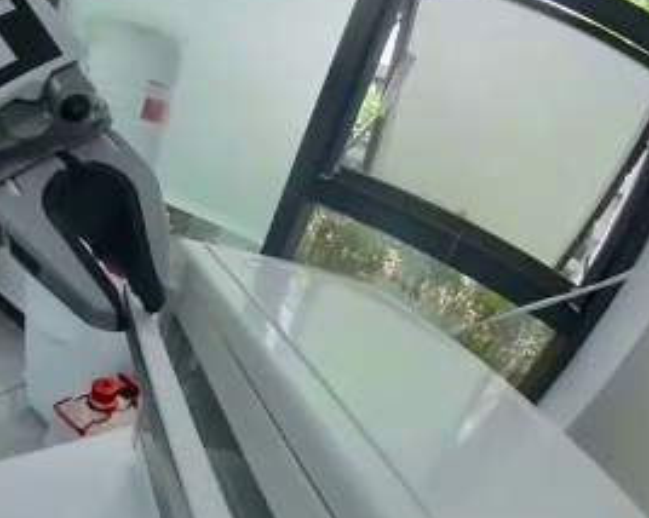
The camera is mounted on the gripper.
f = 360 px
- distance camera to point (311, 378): 6.0 inches
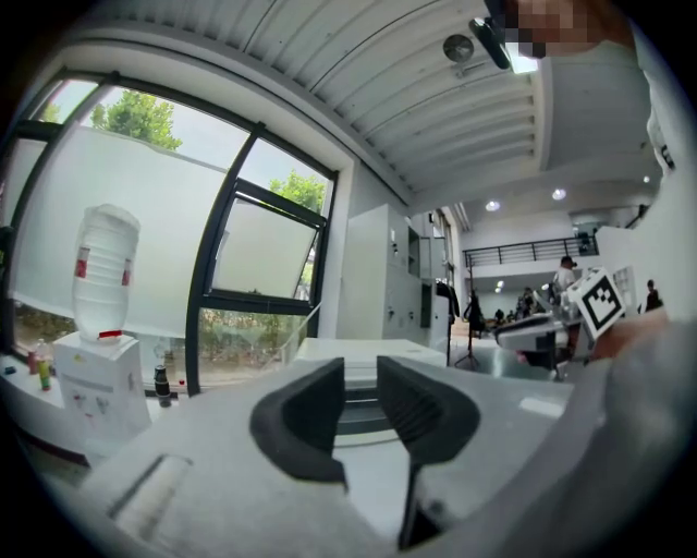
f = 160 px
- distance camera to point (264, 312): 42.4 inches
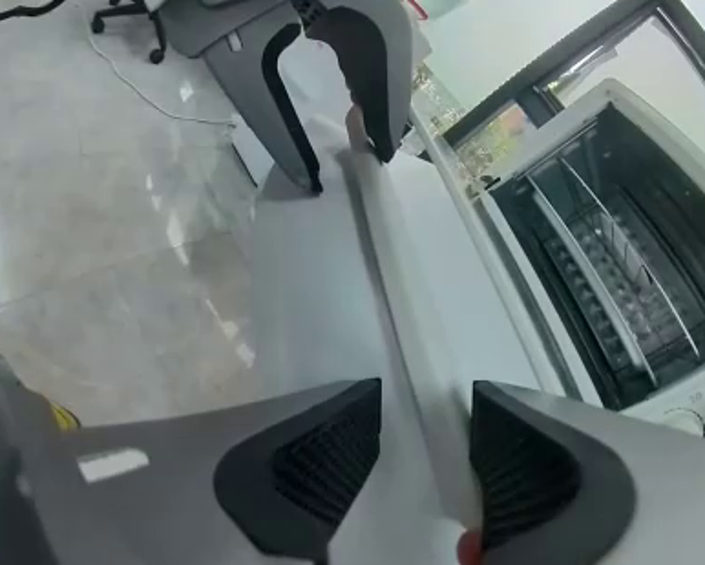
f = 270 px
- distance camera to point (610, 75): 26.9 inches
